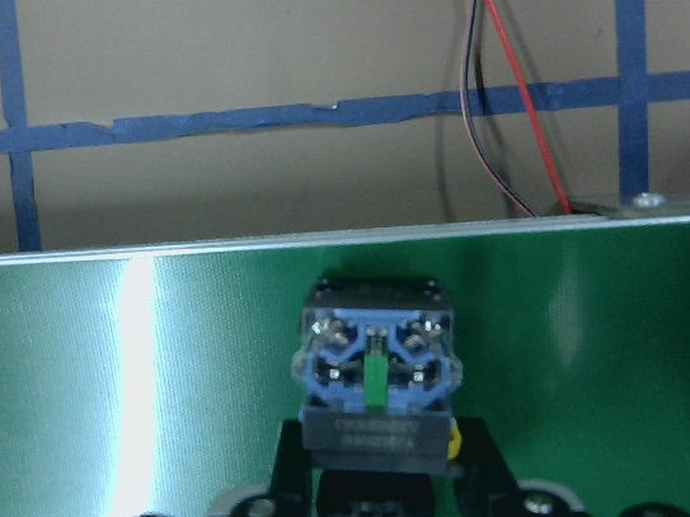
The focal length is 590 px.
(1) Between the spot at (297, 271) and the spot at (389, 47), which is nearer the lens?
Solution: spot at (297, 271)
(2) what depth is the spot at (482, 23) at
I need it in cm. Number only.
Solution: 21.3
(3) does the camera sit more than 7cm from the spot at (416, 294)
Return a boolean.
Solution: true
